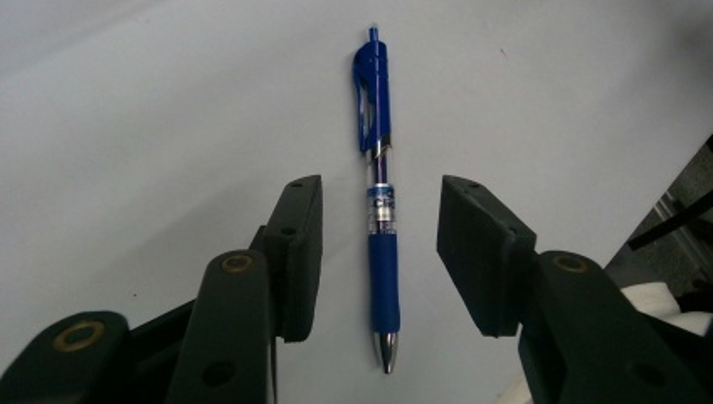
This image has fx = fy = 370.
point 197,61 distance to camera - 15 cm.
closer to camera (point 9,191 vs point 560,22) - Point 9,191.
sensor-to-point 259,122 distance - 15 cm.
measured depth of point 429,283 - 16 cm.
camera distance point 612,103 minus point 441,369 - 5 cm.
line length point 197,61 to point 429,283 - 14 cm.
